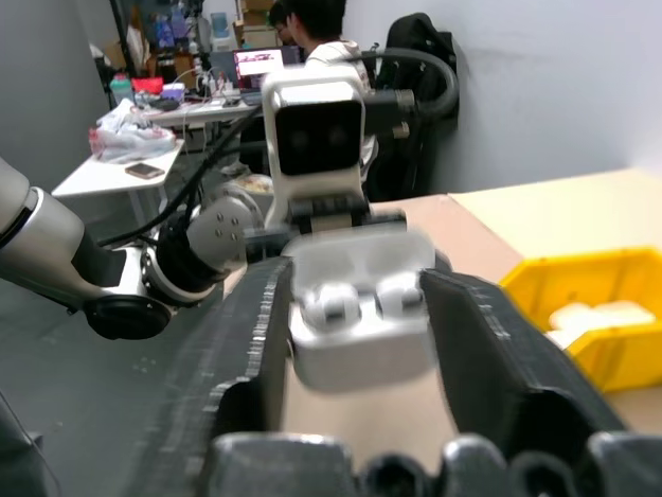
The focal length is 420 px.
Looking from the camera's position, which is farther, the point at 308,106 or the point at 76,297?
the point at 76,297

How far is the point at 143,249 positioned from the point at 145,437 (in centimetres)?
29.9

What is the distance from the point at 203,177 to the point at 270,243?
0.394ft

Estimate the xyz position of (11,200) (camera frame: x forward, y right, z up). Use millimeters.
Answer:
(259, -201, 30)

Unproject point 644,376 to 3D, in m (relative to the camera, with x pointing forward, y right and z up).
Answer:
(0.332, 0.249, -0.102)

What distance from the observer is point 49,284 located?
0.953ft

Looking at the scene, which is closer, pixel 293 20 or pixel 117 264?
pixel 117 264

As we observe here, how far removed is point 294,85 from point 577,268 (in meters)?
0.331

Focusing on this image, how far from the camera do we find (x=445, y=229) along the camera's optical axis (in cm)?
62.1

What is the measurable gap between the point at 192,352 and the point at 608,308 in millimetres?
448

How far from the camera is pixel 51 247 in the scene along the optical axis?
0.920 ft

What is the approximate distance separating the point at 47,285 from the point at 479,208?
59.9 centimetres

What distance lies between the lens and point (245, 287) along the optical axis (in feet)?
0.249

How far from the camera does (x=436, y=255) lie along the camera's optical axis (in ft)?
0.516

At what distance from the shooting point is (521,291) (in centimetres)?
38.6

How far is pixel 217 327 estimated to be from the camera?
0.066 metres

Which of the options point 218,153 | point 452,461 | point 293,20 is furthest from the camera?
point 293,20

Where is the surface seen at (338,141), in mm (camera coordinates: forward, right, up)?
(186, 3, 47)

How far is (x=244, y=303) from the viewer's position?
0.232 ft

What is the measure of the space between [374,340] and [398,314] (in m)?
0.011

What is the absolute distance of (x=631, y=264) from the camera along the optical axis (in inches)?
15.35

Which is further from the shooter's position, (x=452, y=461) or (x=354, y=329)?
(x=354, y=329)

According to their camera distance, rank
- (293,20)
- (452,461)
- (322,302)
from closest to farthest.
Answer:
(452,461) < (322,302) < (293,20)
